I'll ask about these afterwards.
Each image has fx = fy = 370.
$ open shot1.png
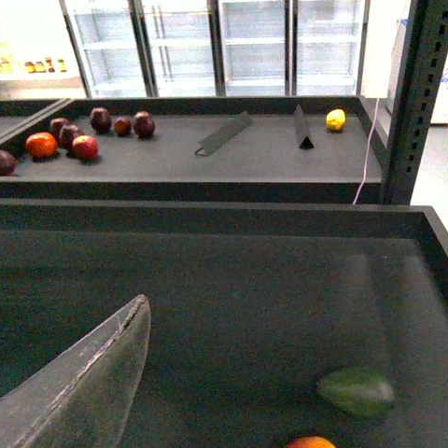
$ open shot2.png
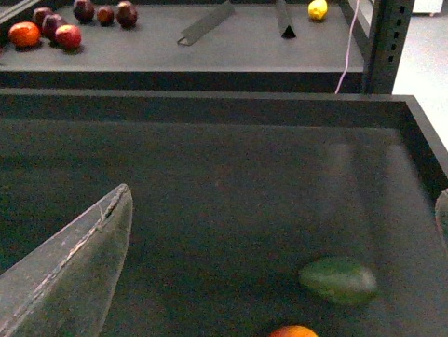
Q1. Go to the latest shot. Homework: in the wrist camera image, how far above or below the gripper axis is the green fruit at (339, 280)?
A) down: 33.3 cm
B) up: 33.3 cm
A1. A

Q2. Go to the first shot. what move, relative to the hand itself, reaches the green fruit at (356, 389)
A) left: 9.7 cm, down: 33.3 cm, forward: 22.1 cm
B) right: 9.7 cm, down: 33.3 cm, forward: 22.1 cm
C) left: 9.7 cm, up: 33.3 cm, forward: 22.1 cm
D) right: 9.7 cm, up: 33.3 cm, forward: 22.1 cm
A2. B

